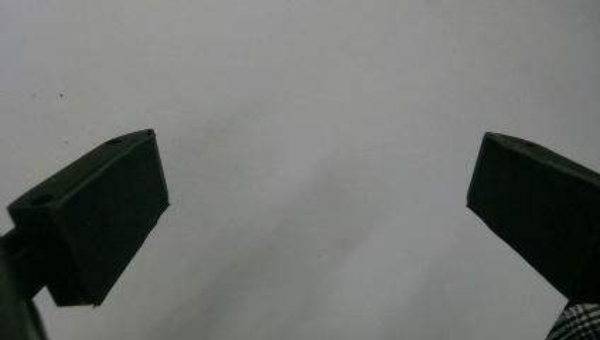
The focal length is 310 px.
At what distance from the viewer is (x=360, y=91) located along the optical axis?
220 millimetres

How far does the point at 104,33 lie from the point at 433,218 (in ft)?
0.840

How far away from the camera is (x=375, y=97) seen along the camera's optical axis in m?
0.219

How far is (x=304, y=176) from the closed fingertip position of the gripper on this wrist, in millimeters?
74

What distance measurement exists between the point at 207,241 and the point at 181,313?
0.034 meters

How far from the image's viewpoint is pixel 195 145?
18.3 centimetres

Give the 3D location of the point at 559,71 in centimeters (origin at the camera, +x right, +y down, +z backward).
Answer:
(21.9, -8.3, -25.8)

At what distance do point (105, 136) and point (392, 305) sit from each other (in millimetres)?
184

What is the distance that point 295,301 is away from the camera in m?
0.148

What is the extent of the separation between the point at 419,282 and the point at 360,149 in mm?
84

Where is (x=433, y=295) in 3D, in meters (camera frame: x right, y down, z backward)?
(0.069, 0.064, -0.157)

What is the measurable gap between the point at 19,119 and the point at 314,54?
0.631 ft

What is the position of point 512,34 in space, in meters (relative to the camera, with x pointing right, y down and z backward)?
(0.193, -0.123, -0.276)

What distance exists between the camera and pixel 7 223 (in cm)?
15.1

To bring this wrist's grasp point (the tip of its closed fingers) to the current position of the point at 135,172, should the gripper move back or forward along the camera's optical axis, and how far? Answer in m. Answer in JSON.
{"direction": "back", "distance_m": 0.033}

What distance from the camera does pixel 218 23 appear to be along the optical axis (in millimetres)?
239

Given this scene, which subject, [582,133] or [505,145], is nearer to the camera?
[505,145]

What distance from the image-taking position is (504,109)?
228mm

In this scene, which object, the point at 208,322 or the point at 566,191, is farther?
the point at 208,322

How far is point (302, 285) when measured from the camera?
0.498 ft

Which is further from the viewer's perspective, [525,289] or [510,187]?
[525,289]

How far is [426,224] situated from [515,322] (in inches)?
2.47

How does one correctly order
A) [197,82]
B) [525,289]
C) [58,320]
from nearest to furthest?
1. [58,320]
2. [525,289]
3. [197,82]

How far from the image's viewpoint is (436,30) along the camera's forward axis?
0.872 feet

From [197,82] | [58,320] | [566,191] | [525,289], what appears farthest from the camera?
[197,82]

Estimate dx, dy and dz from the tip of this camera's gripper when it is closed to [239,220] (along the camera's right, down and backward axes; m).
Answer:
(-0.037, 0.031, -0.056)

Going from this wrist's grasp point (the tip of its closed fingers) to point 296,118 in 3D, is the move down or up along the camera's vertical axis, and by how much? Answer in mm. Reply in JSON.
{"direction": "up", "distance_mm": 29}
